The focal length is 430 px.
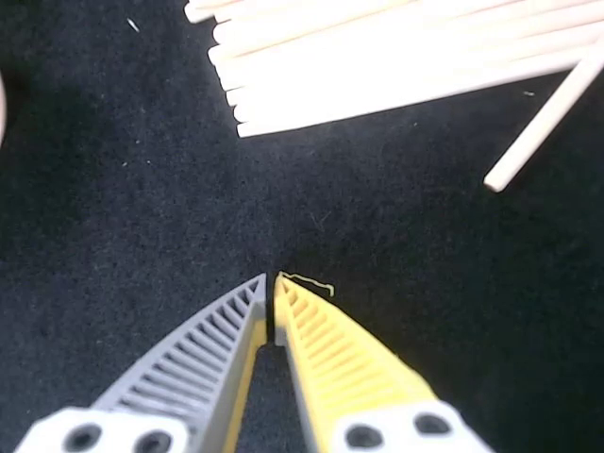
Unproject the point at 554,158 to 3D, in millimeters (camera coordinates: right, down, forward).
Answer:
(75, -18, 122)

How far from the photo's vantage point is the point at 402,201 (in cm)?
12.7

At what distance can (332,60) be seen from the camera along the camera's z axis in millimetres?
127

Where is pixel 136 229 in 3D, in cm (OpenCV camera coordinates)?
(-5.0, 0.3, 13.7)

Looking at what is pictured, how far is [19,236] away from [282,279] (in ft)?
0.296

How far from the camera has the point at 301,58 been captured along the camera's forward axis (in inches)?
5.04

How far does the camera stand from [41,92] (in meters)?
0.144

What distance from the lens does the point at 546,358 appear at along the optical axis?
120 millimetres

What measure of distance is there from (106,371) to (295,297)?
0.068m

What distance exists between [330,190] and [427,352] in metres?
0.055

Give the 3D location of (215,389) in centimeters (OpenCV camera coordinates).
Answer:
(-1.5, 3.3, 8.5)

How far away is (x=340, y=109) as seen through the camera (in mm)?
127

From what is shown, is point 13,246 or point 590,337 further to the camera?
point 13,246

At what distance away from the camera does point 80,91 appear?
0.142m

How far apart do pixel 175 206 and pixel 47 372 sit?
0.068m

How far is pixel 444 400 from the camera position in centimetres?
12.3

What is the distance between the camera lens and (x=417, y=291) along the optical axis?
0.412 feet

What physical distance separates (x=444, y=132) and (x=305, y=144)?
0.135ft
